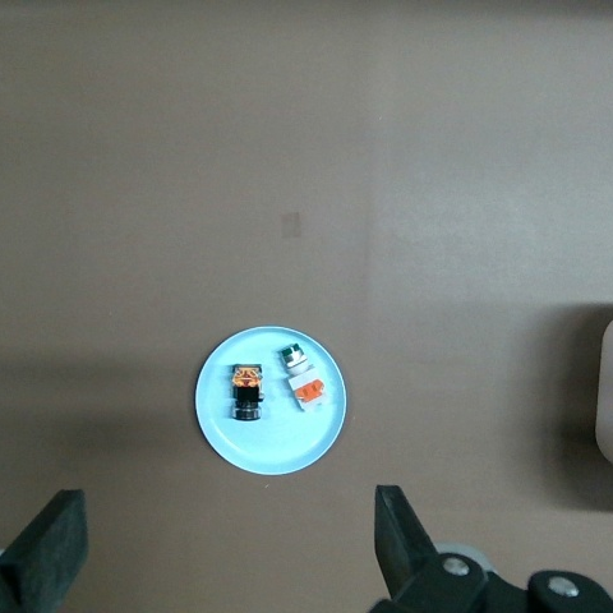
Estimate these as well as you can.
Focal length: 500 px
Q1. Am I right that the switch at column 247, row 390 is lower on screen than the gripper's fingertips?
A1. no

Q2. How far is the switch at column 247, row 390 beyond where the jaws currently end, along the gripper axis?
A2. 42.4 cm

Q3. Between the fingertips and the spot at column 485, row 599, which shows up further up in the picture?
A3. the fingertips

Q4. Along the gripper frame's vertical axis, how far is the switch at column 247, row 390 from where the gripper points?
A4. 6.9 cm down

